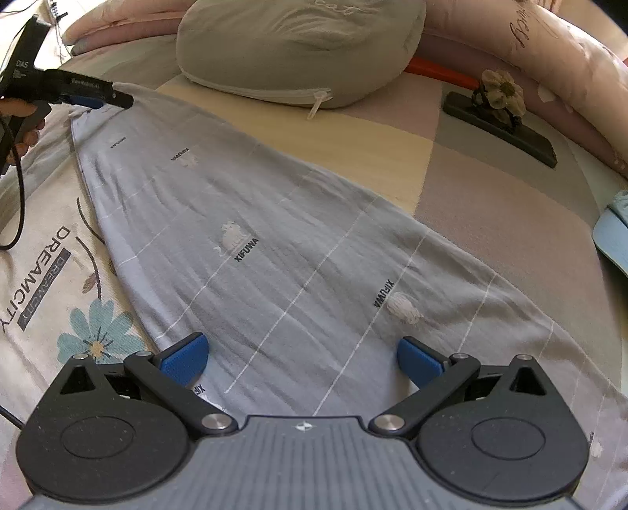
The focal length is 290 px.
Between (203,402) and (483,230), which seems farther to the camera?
(483,230)

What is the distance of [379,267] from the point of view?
16.5 cm

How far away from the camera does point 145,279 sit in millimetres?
158

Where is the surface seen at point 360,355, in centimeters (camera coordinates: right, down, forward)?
(2.8, 4.2, 13.9)

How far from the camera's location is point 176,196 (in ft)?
0.635

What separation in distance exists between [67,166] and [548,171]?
53.1 cm

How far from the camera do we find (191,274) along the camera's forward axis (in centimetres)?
16.2

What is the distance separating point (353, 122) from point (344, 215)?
4.73 inches

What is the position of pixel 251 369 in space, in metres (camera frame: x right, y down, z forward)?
(-0.026, 0.048, 0.135)

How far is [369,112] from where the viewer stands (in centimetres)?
25.7

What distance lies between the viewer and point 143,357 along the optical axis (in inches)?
3.28

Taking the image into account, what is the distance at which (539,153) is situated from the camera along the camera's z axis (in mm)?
240

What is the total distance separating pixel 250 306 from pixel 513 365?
12.5cm

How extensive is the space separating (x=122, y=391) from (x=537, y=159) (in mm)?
410

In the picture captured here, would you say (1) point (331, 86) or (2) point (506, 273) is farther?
(1) point (331, 86)

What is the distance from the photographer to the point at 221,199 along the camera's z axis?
7.56 inches

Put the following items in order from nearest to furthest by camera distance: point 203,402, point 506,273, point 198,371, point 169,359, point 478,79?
1. point 203,402
2. point 169,359
3. point 198,371
4. point 506,273
5. point 478,79

